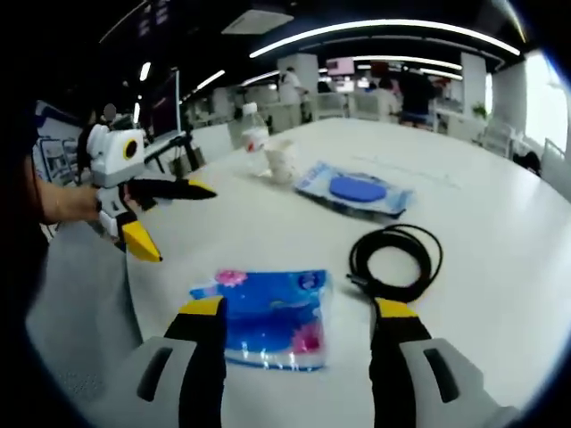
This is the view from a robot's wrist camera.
> Is the cup too wide to fit between the fingers when they open to 0.03 metres? Return JSON.
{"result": true}
> what's the camera-frame offset from the bottle located at column 254, row 128 to the cup located at column 280, row 153 (left/right, up/down, forward/back)? Give it in meters. Count right and down and forward as positive. Return JSON.
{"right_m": 0.061, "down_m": 0.075, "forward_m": -0.035}
